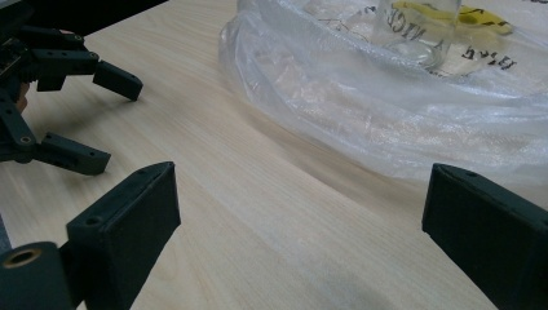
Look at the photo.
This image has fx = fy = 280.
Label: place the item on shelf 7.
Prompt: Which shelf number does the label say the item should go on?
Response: The label says it should go on shelf 7.

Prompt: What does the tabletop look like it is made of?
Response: Light wood or wood laminate

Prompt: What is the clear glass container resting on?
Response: The whitish plastic sheet or bag

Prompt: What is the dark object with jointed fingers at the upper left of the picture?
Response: It looks like another robot gripper.

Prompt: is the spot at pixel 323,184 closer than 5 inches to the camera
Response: no

